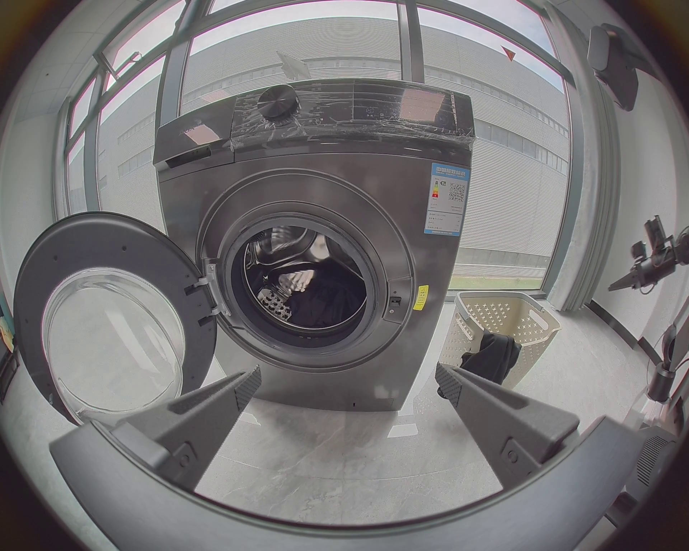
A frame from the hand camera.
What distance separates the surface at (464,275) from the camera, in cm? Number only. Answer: 118.0
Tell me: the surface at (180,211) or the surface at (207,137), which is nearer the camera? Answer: surface at (207,137)
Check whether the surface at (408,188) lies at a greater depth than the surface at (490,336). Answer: no
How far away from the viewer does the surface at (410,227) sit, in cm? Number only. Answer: 27.8
